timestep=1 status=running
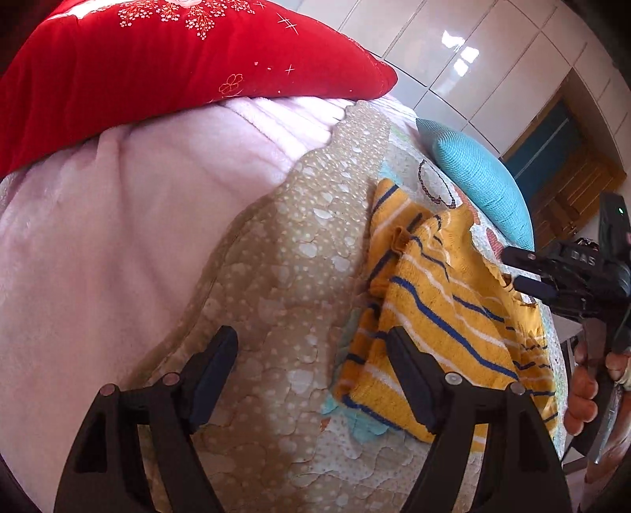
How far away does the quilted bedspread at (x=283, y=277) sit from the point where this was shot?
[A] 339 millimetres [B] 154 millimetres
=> [B]
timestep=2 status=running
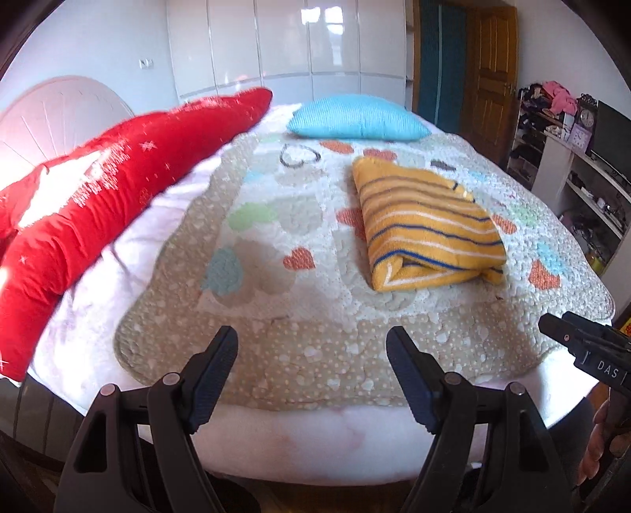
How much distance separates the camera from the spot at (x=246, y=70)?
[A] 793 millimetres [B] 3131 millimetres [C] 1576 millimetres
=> [C]
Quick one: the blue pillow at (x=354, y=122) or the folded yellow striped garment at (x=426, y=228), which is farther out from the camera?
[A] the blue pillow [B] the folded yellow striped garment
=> [A]
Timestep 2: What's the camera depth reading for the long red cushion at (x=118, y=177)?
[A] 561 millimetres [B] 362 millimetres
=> [B]
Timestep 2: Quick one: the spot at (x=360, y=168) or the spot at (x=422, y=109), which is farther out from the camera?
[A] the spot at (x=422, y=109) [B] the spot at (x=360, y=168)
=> [A]
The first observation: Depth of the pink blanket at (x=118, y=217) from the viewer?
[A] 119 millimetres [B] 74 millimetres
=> [A]
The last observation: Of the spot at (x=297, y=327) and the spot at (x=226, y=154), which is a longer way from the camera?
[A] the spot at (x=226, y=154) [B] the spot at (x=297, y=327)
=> [A]
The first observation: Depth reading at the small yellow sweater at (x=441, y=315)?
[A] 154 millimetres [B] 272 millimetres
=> [A]
